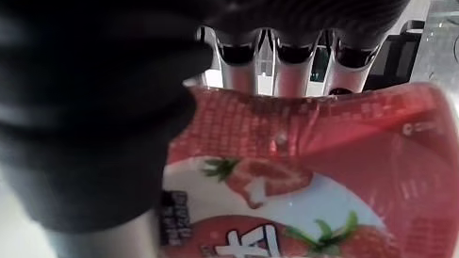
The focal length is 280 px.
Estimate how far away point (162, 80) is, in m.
0.05
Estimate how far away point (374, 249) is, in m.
0.08
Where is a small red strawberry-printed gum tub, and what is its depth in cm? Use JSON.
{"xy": [351, 181], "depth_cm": 8.0}
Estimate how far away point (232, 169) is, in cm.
8.4
